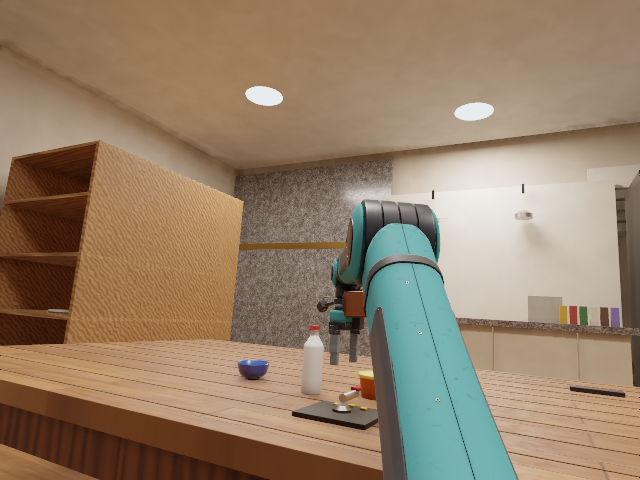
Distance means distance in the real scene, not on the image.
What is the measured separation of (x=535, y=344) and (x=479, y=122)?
2802mm

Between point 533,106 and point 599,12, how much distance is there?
5.057 ft

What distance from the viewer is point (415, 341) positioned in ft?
1.234

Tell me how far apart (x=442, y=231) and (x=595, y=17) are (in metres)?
2.881

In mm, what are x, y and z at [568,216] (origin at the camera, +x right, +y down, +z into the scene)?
(2950, -279, 5052)

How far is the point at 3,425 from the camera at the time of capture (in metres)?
1.197

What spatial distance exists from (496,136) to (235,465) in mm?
5819

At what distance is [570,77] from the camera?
4268 millimetres

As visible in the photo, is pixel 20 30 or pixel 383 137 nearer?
pixel 20 30

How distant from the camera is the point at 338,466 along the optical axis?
0.703m

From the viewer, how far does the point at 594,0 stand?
10.684 ft

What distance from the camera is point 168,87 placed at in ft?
16.384

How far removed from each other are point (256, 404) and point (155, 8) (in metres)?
3.758

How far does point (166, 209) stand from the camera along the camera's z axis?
4136 mm

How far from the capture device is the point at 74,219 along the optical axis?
457.7 centimetres

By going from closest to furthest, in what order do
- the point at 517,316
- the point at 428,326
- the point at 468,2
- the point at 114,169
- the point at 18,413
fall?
the point at 428,326 → the point at 18,413 → the point at 468,2 → the point at 114,169 → the point at 517,316

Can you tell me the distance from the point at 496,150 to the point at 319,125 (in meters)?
2.421

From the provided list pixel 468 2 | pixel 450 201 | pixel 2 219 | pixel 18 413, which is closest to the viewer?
pixel 18 413

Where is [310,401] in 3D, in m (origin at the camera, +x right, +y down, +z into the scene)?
(-0.026, 0.438, 1.155)

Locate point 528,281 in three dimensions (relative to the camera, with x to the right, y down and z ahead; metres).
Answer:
(2.508, 0.499, 5.120)

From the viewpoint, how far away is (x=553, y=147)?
5.449 metres

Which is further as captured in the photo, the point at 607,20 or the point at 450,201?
the point at 450,201

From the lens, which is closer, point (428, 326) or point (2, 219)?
point (428, 326)
